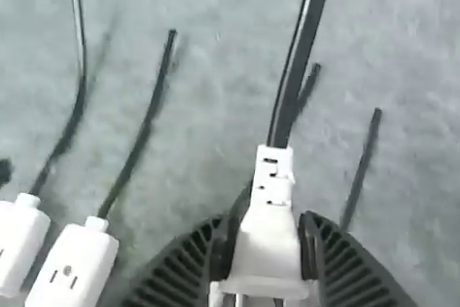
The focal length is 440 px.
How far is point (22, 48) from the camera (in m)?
0.315
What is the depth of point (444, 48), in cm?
30.0
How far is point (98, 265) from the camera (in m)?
0.242
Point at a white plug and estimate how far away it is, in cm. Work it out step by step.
Position in the image: (69, 283)
Edges: (48, 256), (104, 283)
Size in the image = sqrt((104 - 48)^2 + (283 - 256)^2) = 62 px
Real size: about 3.4 cm
Depth = focal length * real size / size in the image = 440 * 3.4 / 62 = 24.1 cm
